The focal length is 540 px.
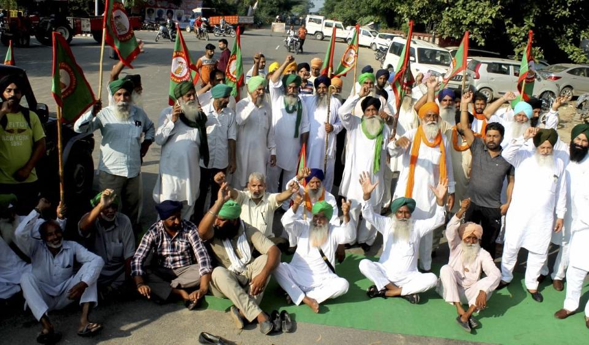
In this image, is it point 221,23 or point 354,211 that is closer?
point 354,211

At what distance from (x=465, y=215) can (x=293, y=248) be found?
191cm

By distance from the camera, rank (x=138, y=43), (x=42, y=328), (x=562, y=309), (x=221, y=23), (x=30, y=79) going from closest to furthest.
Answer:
(x=42, y=328) < (x=562, y=309) < (x=138, y=43) < (x=30, y=79) < (x=221, y=23)

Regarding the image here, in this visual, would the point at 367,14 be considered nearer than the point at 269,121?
No

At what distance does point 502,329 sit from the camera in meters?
4.77

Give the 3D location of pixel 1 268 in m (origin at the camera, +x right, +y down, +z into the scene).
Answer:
(-2.39, 0.78, 4.41)

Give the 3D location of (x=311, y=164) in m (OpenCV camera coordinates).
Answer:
(0.22, -0.10, 6.80)

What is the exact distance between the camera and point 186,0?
181ft

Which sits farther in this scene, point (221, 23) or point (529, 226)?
point (221, 23)

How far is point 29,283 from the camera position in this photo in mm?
4180

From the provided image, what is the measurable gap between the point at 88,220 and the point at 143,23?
130 ft

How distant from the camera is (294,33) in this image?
31750mm

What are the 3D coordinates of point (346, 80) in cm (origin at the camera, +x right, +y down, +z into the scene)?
(192, -335, 1972)

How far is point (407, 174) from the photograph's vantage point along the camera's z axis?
5.73 meters

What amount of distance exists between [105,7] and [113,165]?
64.7 inches

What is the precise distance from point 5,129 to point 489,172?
15.6ft

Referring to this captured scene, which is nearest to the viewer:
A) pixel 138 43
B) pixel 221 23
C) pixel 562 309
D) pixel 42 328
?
pixel 42 328

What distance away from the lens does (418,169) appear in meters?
5.68

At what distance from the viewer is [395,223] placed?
523cm

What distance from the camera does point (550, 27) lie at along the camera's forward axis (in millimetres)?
20281

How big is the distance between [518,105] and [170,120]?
402 centimetres

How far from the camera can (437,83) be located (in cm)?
618

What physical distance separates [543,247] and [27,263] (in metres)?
4.78
